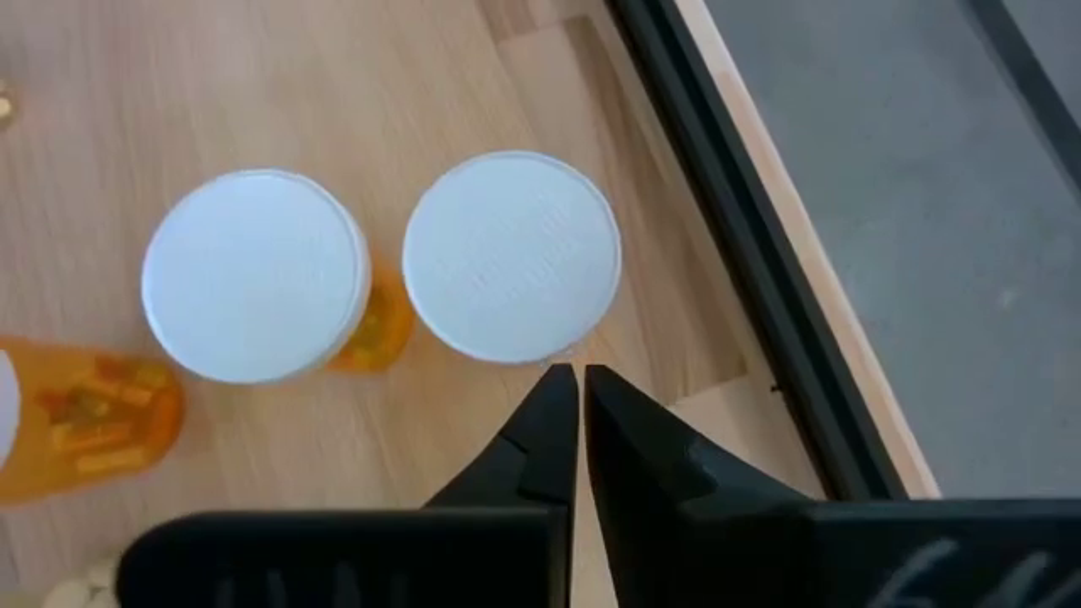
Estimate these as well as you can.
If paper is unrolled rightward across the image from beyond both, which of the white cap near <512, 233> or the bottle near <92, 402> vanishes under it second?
The white cap
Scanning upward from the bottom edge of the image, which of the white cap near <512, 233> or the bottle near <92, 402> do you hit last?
The white cap
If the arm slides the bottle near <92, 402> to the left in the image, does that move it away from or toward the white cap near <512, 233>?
Away from
